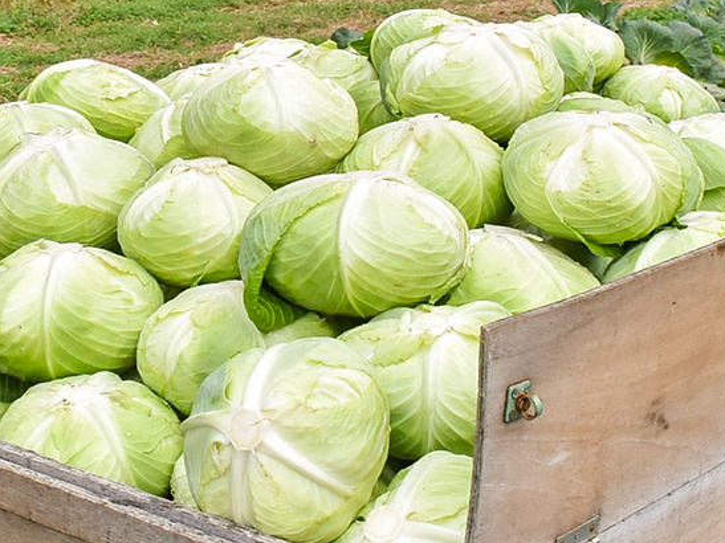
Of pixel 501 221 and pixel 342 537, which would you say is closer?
pixel 342 537

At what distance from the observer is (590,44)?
11.8ft

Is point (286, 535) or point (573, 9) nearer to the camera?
point (286, 535)

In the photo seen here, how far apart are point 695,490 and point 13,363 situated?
1147 millimetres

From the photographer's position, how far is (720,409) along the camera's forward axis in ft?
6.91

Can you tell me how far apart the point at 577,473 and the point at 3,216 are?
132cm

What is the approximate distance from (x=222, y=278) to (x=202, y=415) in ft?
1.75

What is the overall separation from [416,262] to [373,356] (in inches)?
7.1

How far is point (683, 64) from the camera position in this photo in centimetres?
507

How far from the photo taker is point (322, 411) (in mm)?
2032

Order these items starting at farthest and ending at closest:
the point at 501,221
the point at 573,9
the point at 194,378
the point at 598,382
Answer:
the point at 573,9 → the point at 501,221 → the point at 194,378 → the point at 598,382

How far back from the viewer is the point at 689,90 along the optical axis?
3.59m

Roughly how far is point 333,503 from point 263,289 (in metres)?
0.51

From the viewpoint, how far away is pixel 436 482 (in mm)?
2117

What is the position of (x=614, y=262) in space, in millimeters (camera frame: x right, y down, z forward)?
(481, -18, 2755)

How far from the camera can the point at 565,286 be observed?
2.58 m

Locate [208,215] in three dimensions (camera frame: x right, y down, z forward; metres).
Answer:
(-0.28, -0.10, 2.55)

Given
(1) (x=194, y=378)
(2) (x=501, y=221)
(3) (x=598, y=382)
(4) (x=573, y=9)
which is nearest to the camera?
(3) (x=598, y=382)

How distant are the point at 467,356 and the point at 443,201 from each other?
1.03 feet

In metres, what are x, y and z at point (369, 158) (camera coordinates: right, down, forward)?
(0.01, -0.22, 2.77)

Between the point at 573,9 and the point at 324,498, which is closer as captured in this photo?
the point at 324,498

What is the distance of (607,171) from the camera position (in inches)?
102

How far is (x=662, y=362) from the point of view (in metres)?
1.95
